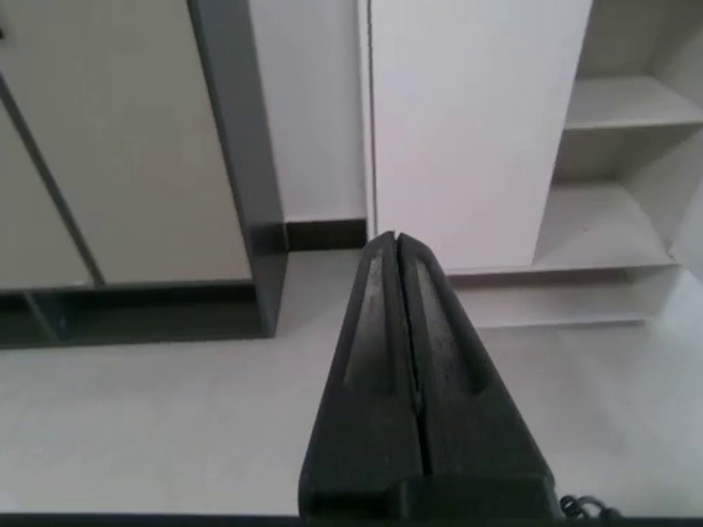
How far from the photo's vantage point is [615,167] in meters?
1.00

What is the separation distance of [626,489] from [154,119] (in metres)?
0.88

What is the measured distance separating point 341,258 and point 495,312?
0.37 m

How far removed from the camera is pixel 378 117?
682mm

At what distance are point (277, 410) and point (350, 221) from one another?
48.5 centimetres

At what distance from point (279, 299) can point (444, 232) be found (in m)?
0.39

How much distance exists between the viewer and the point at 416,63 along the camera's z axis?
63.9 centimetres

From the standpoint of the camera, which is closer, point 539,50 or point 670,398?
point 539,50

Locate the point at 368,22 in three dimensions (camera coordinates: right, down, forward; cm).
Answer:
(2.1, -30.4, 60.5)

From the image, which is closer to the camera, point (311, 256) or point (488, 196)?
point (488, 196)

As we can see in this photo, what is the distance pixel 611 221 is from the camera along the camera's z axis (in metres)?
0.92

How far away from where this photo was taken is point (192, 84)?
0.64 m

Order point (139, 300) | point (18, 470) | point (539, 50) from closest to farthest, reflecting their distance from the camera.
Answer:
point (539, 50), point (18, 470), point (139, 300)

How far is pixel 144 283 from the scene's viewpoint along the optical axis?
2.788ft

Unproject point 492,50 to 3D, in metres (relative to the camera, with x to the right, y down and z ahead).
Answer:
(0.186, -0.281, 0.629)

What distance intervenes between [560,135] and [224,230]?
1.764ft

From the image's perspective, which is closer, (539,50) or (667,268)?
(539,50)

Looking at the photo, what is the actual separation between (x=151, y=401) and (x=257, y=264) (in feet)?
1.03

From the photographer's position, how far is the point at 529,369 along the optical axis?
880mm

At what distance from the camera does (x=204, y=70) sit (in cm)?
63.3

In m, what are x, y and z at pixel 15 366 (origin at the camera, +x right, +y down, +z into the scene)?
(-0.659, 0.203, 0.929)

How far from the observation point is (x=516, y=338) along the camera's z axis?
3.075ft

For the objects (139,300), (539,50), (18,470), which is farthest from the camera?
(139,300)
